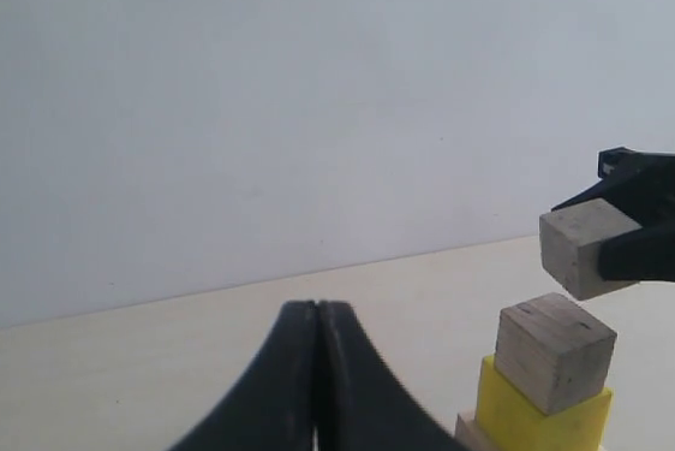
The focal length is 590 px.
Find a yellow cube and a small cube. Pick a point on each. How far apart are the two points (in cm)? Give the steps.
Yellow cube: pixel (541, 443), depth ~ 37.9 cm
Small cube: pixel (575, 231), depth ~ 30.8 cm
Offset in the image plane ~ 13.9 cm
Depth offset = 37.9 - 30.8 = 7.1 cm
Distance = sqrt(offset in the image plane**2 + depth offset**2) = sqrt(13.9**2 + 7.1**2) = 15.6 cm
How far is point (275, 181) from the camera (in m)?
0.67
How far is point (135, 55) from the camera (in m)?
0.57
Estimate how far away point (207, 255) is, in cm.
69.1
